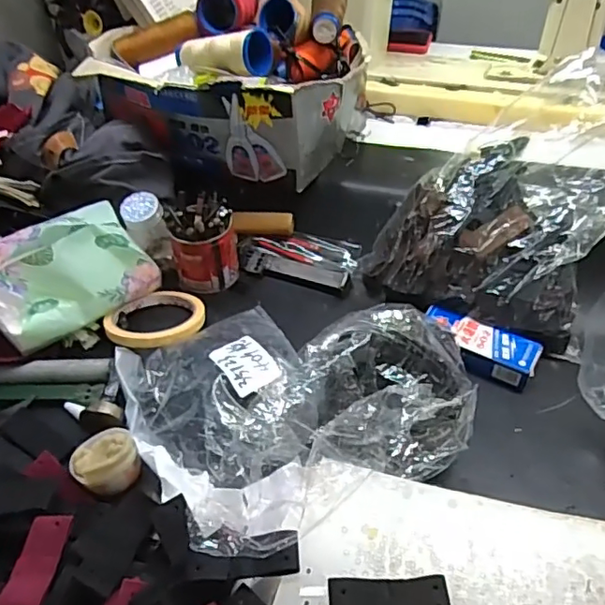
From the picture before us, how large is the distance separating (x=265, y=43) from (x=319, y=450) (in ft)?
1.310

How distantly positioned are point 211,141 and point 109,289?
18.3 centimetres

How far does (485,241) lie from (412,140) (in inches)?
9.02

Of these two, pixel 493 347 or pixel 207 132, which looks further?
pixel 207 132

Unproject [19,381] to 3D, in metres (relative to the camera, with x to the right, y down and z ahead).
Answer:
(-0.247, 0.069, 0.489)

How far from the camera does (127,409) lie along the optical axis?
0.446 meters

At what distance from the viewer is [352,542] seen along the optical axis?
344 millimetres

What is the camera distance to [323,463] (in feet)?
1.261

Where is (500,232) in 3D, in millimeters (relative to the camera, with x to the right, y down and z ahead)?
(178, -63, 504)

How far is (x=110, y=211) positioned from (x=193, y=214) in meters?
0.081

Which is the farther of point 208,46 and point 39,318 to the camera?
point 208,46

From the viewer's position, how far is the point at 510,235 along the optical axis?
19.82 inches

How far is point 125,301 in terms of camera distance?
0.538m

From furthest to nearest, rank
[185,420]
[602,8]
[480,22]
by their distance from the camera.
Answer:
1. [480,22]
2. [602,8]
3. [185,420]

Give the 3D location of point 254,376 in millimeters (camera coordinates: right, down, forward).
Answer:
(-38, 59, 444)

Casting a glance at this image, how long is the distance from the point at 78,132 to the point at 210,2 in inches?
7.94

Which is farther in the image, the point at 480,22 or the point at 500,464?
the point at 480,22

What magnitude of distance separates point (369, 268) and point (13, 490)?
0.368m

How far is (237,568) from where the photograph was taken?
1.095 ft

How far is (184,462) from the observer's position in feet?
1.324

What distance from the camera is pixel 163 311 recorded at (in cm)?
57.3

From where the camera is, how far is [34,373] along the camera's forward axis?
1.612 feet

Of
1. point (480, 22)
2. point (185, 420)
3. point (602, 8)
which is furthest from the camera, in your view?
point (480, 22)
